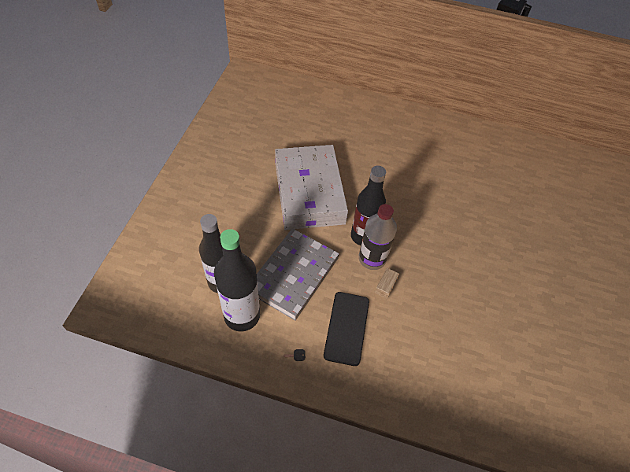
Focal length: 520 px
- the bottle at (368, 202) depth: 42.1 in
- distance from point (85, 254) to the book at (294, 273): 53.4 in
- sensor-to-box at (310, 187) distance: 47.6 in
